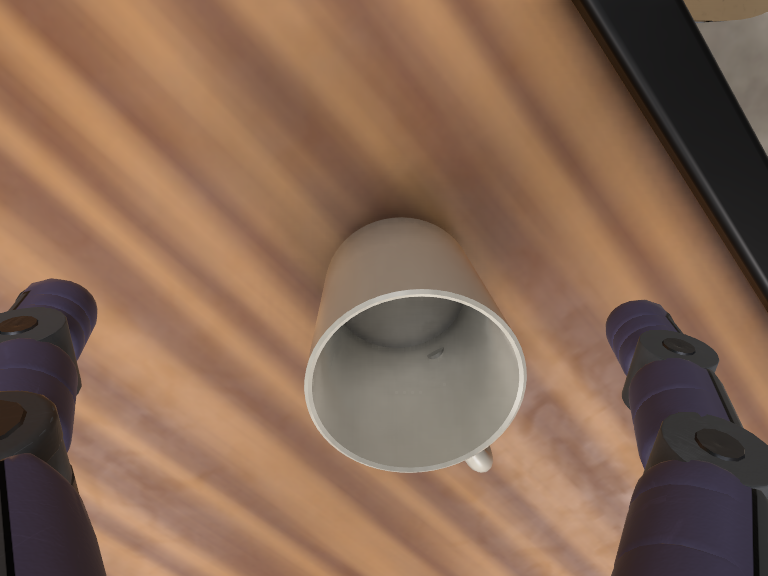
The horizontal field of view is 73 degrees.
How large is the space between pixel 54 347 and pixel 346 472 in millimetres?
284

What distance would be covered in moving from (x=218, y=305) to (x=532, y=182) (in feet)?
0.621

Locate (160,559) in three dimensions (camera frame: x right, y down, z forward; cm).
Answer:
(-16.8, 20.4, 38.8)

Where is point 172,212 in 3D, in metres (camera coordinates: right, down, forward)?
(-0.113, -0.040, 0.275)

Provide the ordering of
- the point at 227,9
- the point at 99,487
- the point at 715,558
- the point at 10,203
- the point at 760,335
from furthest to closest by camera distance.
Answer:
the point at 99,487 > the point at 760,335 > the point at 10,203 > the point at 227,9 > the point at 715,558

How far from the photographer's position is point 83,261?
284 mm

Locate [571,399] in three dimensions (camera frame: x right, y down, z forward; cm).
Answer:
(12.4, 7.4, 34.1)

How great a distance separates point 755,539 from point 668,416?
25mm

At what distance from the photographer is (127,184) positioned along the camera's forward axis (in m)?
0.267

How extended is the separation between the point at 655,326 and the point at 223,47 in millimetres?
220

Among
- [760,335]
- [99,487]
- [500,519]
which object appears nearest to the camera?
[760,335]

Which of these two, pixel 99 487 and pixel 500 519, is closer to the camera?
pixel 99 487

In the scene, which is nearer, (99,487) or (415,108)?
(415,108)

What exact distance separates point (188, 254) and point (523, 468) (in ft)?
0.872

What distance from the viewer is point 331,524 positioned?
0.381 meters

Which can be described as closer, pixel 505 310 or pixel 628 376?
pixel 628 376

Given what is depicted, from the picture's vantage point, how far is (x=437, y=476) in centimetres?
36.5

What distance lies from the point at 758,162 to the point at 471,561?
0.336m

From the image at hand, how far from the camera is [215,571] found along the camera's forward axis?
397mm

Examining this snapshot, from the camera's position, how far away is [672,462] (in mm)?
82

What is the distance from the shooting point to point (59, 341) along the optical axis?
10.6cm

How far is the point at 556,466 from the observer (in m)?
0.366

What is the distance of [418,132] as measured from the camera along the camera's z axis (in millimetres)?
263
